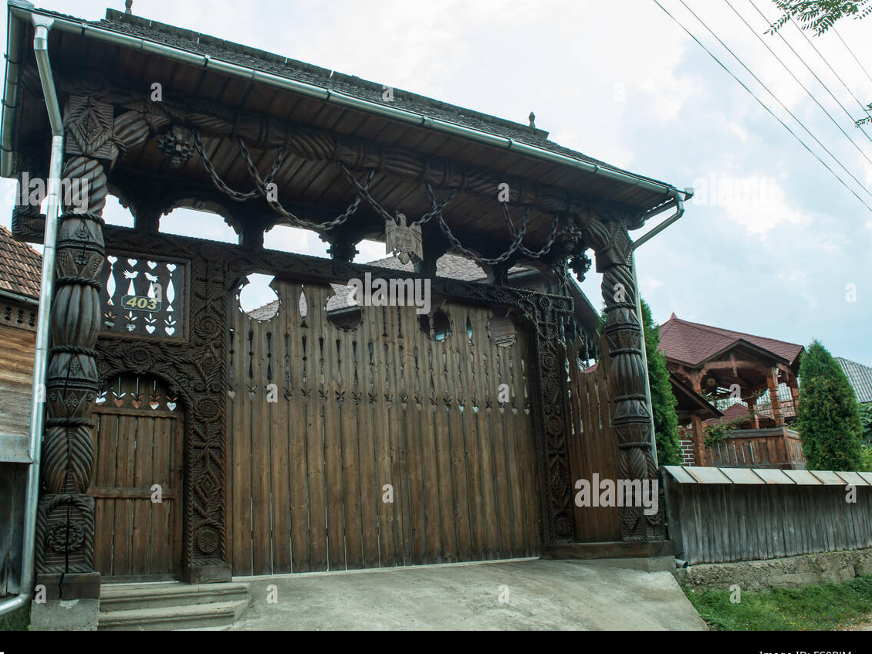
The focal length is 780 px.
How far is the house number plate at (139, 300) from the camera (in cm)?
736.7
